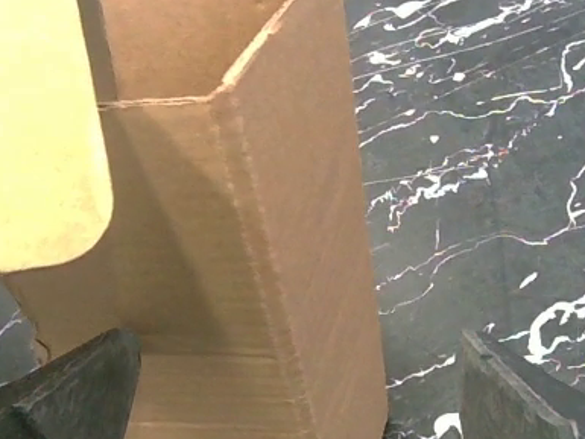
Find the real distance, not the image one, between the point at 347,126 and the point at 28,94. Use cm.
I'd say 9.5 cm.

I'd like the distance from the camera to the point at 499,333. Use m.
Approximately 0.270 m.

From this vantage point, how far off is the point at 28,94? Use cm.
Around 10.5 cm.

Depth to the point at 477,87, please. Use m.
That's 0.366 m.

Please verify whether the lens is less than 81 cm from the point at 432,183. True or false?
True

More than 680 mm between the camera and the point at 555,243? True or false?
False

